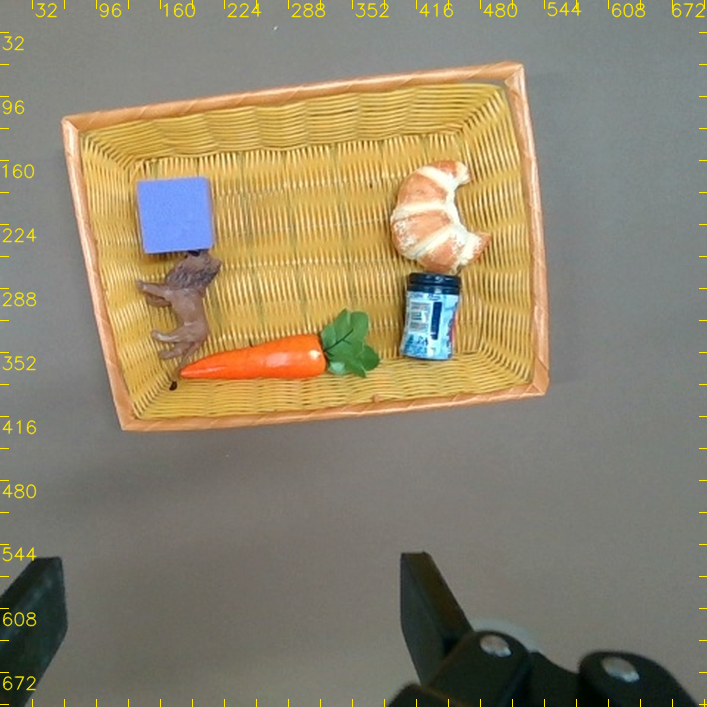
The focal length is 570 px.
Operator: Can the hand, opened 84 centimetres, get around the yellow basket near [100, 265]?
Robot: yes
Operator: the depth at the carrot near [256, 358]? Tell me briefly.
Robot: Maybe 54.6 centimetres.
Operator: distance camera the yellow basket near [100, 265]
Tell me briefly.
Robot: 50.3 centimetres.
